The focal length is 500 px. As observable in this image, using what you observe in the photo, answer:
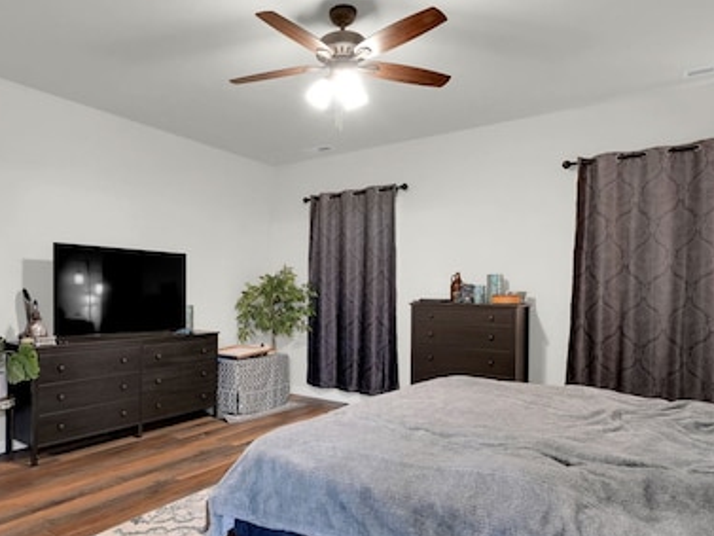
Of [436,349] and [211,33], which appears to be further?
[436,349]

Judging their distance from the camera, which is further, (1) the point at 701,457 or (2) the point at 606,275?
(2) the point at 606,275

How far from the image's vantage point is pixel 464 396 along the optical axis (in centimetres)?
264

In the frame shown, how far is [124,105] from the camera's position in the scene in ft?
12.7

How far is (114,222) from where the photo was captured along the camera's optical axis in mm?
4093

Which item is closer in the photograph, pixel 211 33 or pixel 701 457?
pixel 701 457

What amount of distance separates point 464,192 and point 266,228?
7.54ft

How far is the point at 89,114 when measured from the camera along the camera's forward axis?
12.8ft

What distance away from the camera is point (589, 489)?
1471 millimetres

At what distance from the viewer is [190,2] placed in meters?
2.49

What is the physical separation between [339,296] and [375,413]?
10.5 feet

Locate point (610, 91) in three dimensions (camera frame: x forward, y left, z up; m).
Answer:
(4.05, -1.80, 1.28)

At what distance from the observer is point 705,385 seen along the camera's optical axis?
12.5ft

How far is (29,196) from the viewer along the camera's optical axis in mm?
3454

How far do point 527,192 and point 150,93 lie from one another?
10.5ft

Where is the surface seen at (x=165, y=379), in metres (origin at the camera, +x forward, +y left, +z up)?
(3.98, 1.62, -0.94)

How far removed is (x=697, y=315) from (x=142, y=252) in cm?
416

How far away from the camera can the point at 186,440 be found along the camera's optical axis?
3783 mm

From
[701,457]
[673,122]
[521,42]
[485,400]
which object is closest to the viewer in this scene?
[701,457]

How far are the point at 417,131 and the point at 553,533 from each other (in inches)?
160

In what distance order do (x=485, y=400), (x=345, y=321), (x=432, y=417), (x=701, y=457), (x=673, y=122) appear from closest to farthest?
(x=701, y=457) < (x=432, y=417) < (x=485, y=400) < (x=673, y=122) < (x=345, y=321)

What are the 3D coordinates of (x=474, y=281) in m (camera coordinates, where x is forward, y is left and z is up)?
(4.78, -1.02, -0.13)

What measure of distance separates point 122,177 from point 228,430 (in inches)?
94.3
